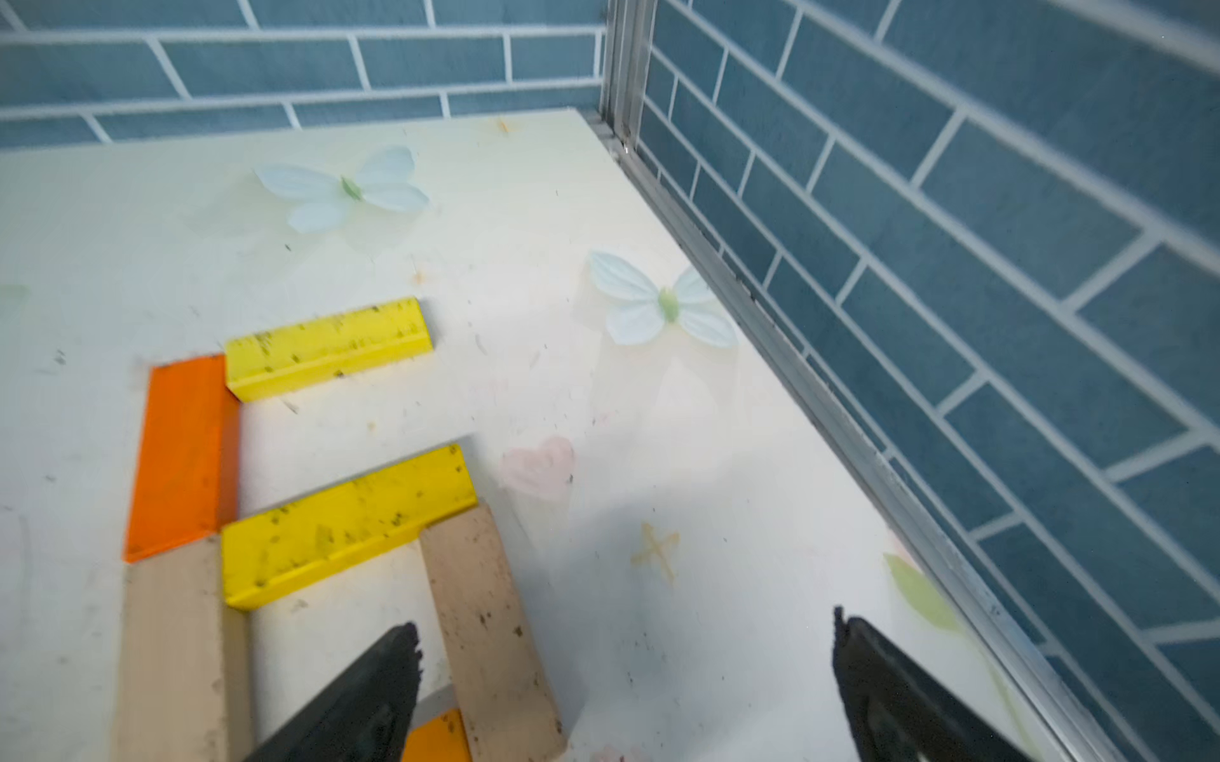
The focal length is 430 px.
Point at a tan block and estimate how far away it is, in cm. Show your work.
Pixel: (488, 627)
Edge pixels: (447, 652), (527, 629)
Size in pixels = √((527 − 447)² + (652 − 629)²) = 83 px
Physical size ≈ 2.9 cm
Distance = focal length × physical size / size in pixels = 430 × 2.9 / 83 = 15.0 cm
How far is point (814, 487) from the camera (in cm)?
22.9
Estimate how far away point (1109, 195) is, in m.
0.17
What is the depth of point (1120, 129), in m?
0.17
